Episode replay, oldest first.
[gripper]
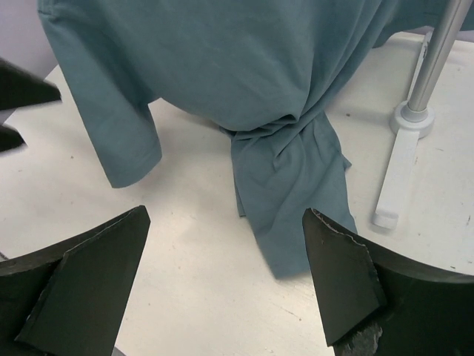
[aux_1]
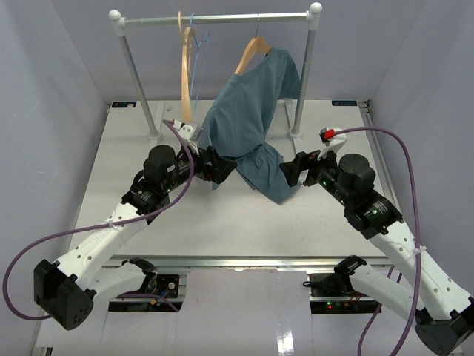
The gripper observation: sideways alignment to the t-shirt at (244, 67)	right by 14 millimeters
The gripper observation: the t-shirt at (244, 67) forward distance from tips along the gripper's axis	242 millimeters
